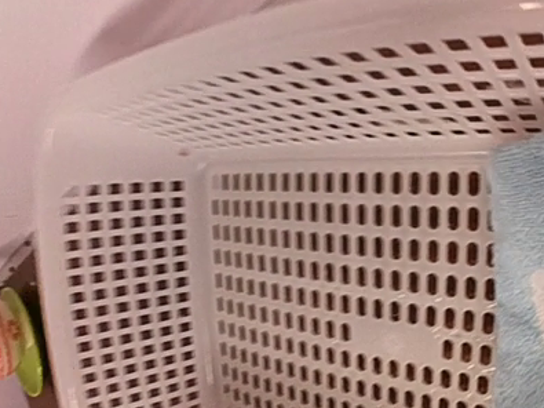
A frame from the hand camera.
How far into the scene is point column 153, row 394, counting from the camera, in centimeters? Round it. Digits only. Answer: 29
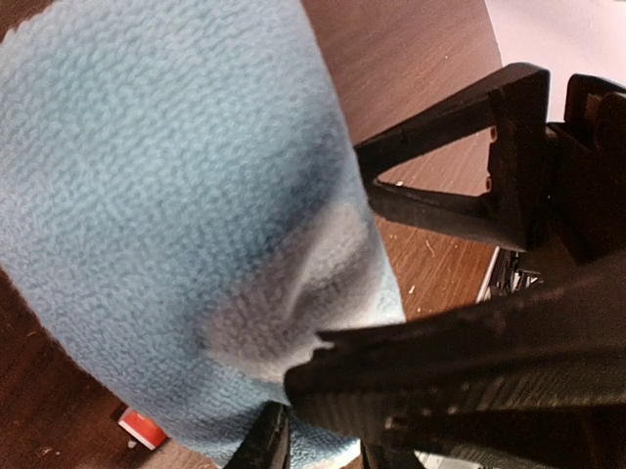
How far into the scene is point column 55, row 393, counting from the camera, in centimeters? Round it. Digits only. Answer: 6
